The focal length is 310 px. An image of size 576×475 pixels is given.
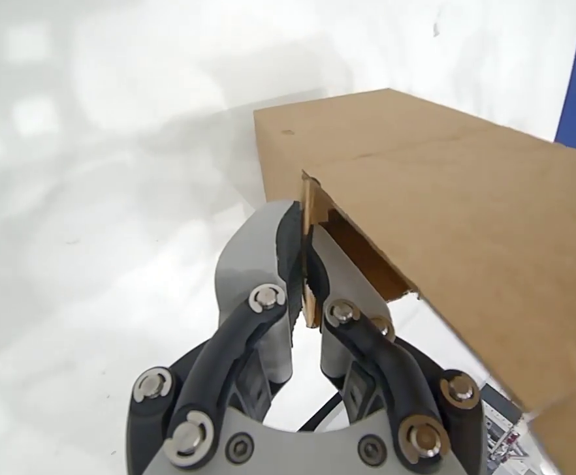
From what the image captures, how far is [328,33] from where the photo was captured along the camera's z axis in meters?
0.18

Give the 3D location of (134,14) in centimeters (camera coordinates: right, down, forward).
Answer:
(-6.4, -9.2, 12.6)

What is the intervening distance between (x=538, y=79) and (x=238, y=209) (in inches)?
15.67

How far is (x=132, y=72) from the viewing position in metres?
0.14

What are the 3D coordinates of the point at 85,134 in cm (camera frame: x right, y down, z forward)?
(-8.8, -4.5, 13.6)

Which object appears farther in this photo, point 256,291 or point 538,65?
point 538,65

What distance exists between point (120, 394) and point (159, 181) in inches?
5.91

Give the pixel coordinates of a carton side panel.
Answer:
[485,218]

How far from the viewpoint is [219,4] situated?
14.1cm

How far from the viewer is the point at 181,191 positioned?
17.3 cm

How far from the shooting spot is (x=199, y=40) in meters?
0.14

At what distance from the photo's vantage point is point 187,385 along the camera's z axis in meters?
0.07

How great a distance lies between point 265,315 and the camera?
3.39 inches

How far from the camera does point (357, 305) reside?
9.4 centimetres

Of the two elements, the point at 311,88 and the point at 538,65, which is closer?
the point at 311,88

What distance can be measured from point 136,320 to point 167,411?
14.2 cm

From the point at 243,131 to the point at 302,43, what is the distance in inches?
2.36

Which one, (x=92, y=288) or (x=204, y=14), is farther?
(x=92, y=288)
